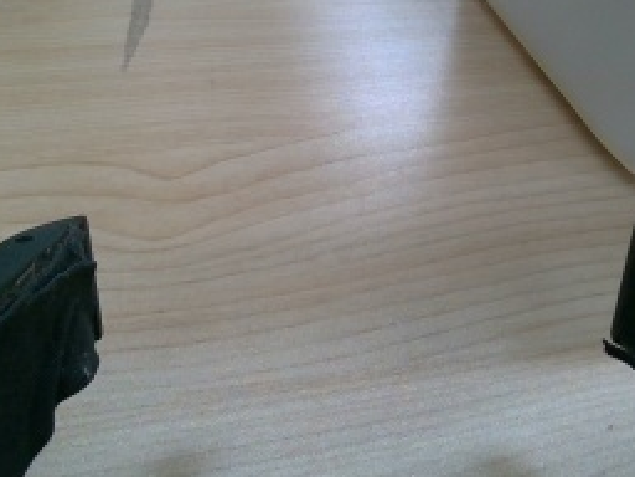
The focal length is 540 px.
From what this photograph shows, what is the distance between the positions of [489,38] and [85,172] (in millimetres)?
173

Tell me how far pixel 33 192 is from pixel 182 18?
0.115 meters

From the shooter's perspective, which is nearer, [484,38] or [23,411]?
[23,411]

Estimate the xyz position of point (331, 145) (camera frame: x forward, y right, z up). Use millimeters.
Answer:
(182, 4, 31)

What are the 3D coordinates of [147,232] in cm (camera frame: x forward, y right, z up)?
(15.5, -4.9, 0.2)

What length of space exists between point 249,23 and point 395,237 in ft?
0.439

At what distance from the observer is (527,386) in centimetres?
12.7

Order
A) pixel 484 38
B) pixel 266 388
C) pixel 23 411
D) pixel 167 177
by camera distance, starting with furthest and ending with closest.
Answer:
pixel 484 38, pixel 167 177, pixel 266 388, pixel 23 411

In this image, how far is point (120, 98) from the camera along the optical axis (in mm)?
197

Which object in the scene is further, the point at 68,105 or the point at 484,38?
the point at 484,38

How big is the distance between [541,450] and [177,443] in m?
0.078

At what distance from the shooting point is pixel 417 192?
0.168 m

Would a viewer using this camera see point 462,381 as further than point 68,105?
No

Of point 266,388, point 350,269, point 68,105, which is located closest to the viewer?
point 266,388

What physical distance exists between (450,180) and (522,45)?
0.308ft

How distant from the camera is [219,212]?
6.31 inches

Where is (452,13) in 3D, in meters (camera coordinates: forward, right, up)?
(0.245, 0.061, 0.102)

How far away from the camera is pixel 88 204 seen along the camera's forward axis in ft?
0.528

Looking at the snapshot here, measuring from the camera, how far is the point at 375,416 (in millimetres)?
121

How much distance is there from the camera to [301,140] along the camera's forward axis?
183mm

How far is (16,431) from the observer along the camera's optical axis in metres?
0.067

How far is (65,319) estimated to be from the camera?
7.9 cm

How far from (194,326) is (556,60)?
0.519 feet
